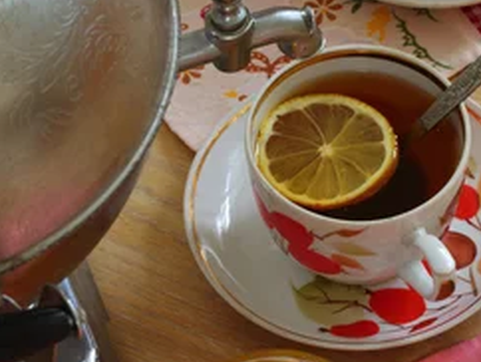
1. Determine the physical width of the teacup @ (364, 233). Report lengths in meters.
0.090
